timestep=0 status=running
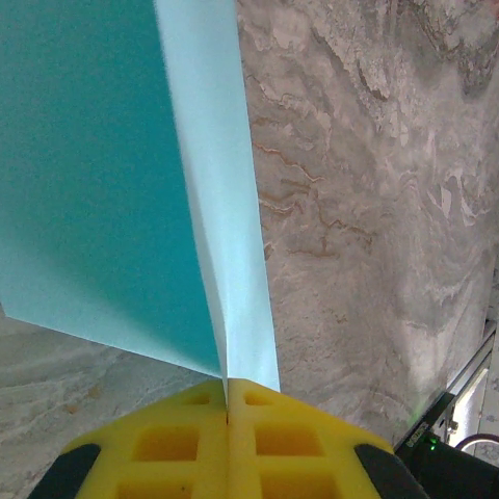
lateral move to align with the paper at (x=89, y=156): 2.3 cm to the left
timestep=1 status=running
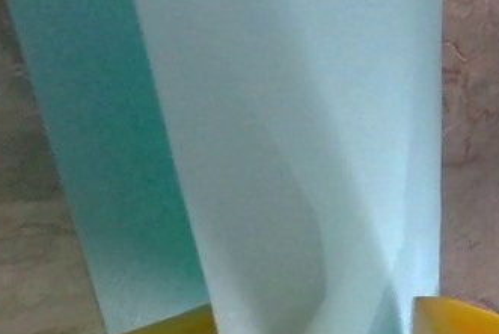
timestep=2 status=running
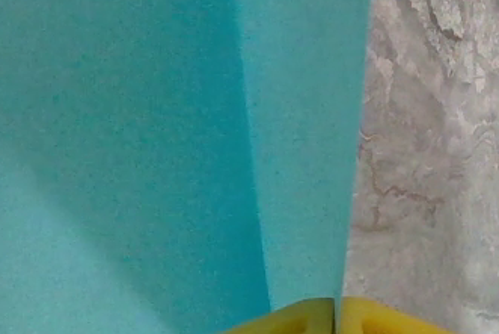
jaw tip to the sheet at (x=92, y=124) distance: 6.6 cm
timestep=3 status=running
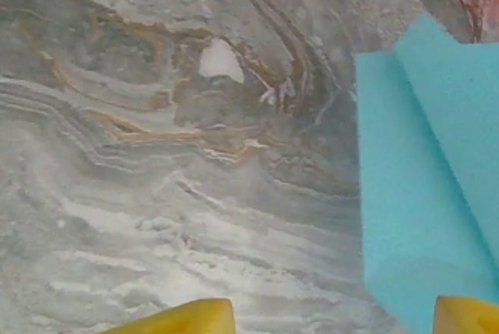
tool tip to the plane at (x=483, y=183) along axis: 12.8 cm
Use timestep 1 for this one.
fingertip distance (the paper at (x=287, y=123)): 3.4 cm
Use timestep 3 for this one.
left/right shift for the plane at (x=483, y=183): 5.9 cm to the right
